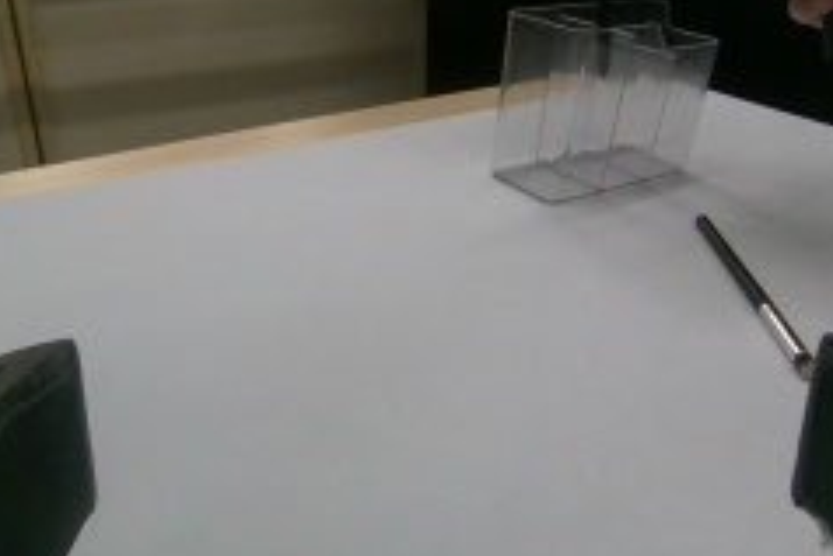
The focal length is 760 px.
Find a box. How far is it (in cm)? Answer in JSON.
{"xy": [607, 99], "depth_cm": 43.2}
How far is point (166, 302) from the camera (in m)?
0.34
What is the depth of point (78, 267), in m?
0.37
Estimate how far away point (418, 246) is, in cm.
40.0
